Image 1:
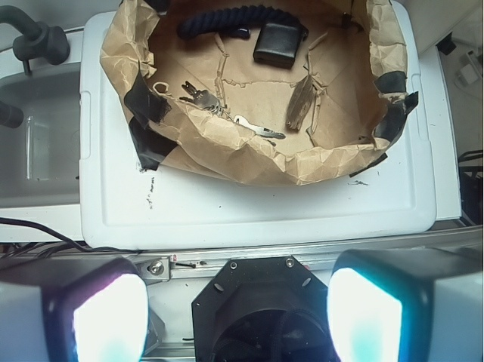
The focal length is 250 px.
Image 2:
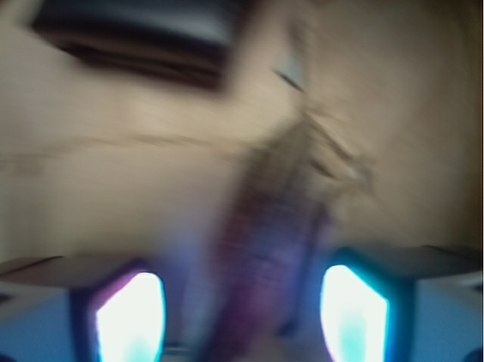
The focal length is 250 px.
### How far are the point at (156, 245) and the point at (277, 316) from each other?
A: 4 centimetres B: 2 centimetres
A

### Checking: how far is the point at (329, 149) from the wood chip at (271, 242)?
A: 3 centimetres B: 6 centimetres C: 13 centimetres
A

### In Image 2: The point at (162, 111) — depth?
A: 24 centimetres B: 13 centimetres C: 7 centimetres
C

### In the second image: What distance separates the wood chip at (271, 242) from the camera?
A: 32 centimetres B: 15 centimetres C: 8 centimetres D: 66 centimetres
C

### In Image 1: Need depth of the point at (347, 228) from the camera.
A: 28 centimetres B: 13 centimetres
A

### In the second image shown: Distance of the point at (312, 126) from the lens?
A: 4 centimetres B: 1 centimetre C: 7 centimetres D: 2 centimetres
C

